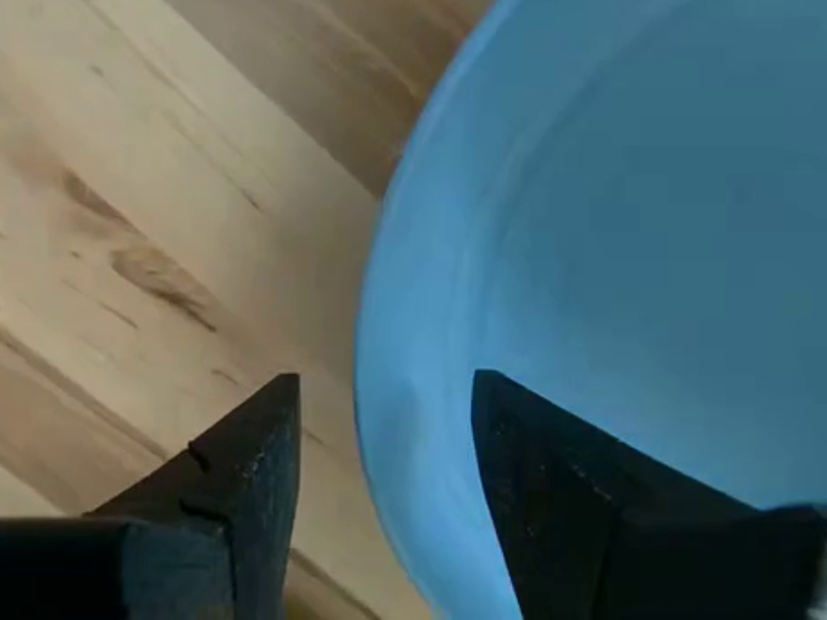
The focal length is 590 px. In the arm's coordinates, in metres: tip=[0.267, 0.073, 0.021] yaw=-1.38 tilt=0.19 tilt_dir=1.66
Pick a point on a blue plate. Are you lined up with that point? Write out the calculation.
Blue plate: at (637, 252)
Spot straight below the gripper: (393, 383)
Offset right in the picture ≈ 0.048 m
Offset up in the picture ≈ 0.022 m
Picture right, in the arm's axes = (cos(yaw), sin(yaw)) = (cos(-1.38), sin(-1.38)) = (0.190, -0.982)
Picture up, in the arm's axes = (-sin(yaw), cos(yaw)) = (0.982, 0.190)
Move = offset right × picture right + offset up × picture up = 0.048 × (0.190, -0.982) + 0.022 × (0.982, 0.190) = (0.031, -0.043) m
Goal = tip + move = (0.267, 0.073) + (0.031, -0.043) = (0.298, 0.030) m
Distance to move = √(0.031² + (-0.043)²) = 0.053 m
Lined up (within 0.02 m)? 0.053 ≥ 0.02, so no
